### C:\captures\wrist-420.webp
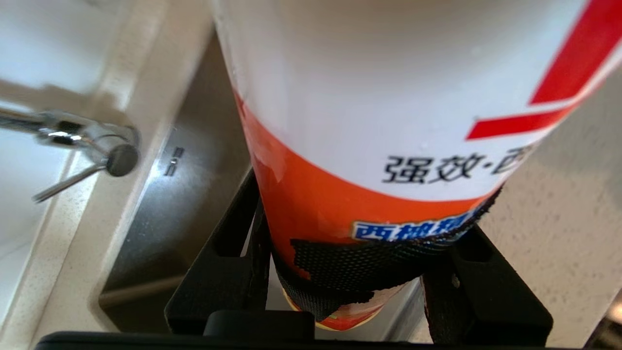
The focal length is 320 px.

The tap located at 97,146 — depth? About 39.3 cm from the camera.
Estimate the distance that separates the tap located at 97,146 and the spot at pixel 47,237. ~21.8 cm
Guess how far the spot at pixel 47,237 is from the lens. That's 48.7 cm.
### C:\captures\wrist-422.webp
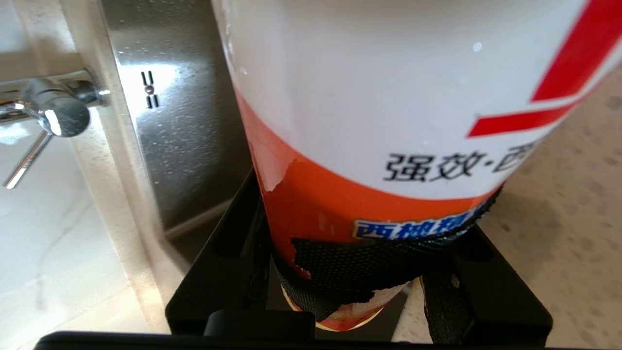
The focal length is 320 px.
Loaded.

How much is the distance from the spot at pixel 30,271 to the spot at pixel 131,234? It comes to 15.1 cm.
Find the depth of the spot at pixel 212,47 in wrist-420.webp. The depth is 45.8 cm.
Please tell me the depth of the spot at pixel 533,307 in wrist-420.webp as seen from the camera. 7.2 cm, roughly.
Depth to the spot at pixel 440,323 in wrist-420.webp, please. The depth is 9.0 cm.
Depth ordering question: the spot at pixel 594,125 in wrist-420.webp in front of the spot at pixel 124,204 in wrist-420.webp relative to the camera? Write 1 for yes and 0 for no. 1
